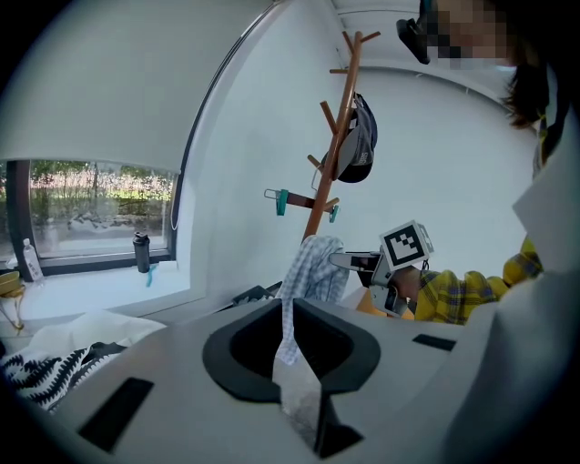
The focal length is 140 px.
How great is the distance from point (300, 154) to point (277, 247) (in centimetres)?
72.9

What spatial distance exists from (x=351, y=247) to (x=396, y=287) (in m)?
1.023

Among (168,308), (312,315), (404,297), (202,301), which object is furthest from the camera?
(202,301)

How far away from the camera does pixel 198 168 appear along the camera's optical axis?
468mm

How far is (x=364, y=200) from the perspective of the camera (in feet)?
3.530

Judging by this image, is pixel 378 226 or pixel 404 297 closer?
pixel 404 297

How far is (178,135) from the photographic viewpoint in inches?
17.36

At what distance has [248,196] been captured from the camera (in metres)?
0.692

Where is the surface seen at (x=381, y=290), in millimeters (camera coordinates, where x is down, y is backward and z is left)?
(105, -210, -166)

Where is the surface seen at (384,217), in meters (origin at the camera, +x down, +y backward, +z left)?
(-0.117, -1.003, -0.780)

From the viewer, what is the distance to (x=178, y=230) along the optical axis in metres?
0.622

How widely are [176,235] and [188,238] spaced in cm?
20.9

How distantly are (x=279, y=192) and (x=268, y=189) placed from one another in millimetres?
500

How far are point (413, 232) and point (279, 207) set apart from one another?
267mm

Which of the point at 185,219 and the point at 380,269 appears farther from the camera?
the point at 185,219

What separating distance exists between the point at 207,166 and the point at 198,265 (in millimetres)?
453

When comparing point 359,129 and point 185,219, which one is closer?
point 359,129

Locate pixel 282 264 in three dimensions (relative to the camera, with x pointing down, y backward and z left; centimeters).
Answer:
(31.0, -128.4, 6.9)

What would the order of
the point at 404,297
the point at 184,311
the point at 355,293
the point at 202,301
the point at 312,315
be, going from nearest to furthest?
the point at 312,315 < the point at 404,297 < the point at 184,311 < the point at 202,301 < the point at 355,293

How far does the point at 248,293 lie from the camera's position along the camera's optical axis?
840 mm

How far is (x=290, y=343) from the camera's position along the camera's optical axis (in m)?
0.363

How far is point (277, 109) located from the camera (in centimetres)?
60.4

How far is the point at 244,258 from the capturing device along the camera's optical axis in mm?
838
